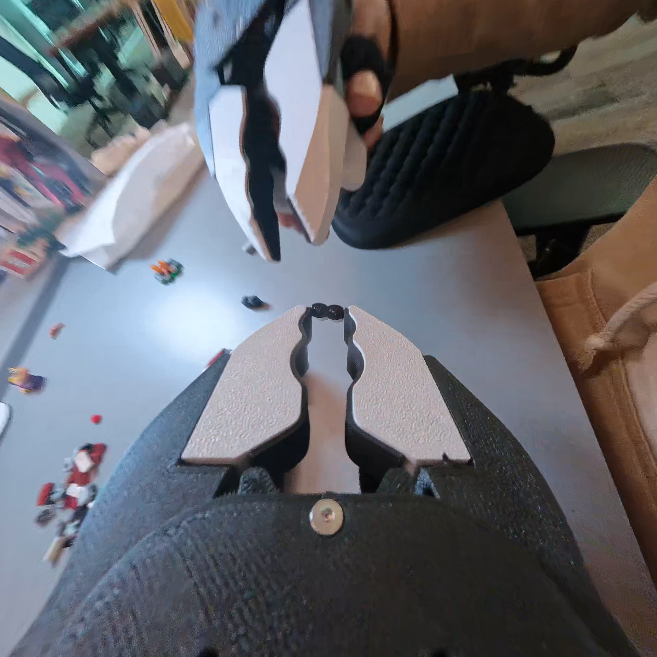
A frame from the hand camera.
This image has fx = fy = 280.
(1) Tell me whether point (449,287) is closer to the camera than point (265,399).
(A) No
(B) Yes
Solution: A
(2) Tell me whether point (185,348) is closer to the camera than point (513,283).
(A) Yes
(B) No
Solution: B
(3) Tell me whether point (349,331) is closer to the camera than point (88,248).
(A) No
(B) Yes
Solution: B
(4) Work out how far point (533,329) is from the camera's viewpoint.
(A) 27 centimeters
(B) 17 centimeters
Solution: B
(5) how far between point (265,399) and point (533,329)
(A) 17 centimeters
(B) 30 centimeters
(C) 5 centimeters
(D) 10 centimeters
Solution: A
